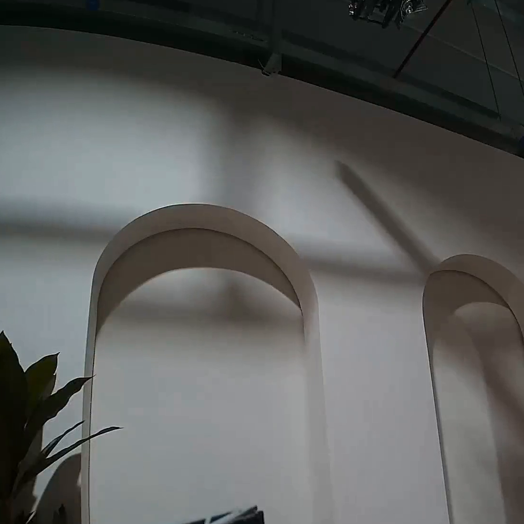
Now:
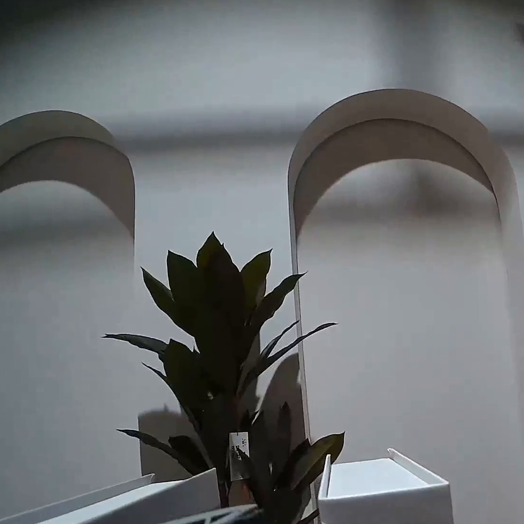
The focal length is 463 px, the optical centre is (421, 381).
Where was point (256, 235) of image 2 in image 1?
[54, 330]
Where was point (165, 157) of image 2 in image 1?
out of view
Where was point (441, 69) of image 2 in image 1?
[260, 192]
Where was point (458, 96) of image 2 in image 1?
[273, 219]
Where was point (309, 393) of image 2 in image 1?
[91, 494]
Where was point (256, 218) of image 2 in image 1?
[55, 313]
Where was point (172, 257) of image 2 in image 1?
out of view
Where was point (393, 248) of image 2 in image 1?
[195, 352]
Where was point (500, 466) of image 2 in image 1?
out of view
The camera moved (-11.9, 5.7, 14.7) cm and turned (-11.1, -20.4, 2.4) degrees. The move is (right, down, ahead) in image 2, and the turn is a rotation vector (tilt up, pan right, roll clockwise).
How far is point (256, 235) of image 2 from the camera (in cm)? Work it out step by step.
In image 1: (54, 330)
Lens distortion: too large to triangulate
Estimated depth ≈ 143.5 cm
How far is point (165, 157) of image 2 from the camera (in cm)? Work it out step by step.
In image 1: out of view, so can't triangulate
Estimated depth ≈ 140.3 cm
